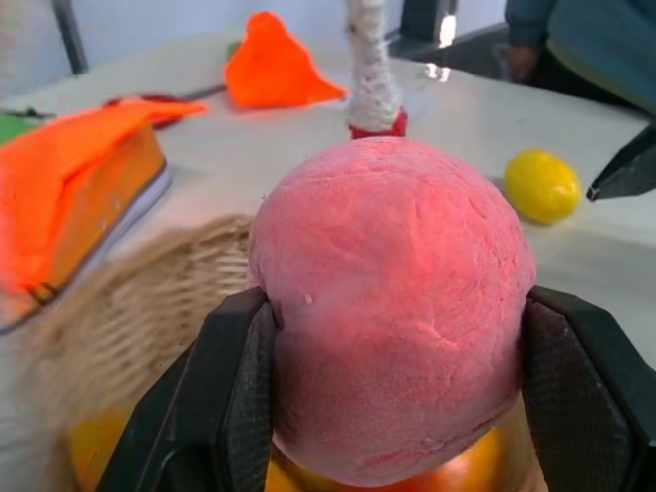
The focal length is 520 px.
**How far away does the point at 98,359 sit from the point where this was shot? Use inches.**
About 8.3 in

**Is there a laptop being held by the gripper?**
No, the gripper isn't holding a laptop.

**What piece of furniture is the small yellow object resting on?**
Table

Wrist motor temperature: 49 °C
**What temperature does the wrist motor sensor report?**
49 °C

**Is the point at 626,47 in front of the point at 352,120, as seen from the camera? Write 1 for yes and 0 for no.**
0

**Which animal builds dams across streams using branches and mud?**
The beaver

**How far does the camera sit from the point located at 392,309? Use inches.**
About 3.2 in

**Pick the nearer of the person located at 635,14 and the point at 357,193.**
The point at 357,193

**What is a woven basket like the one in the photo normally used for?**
Holding or carrying things

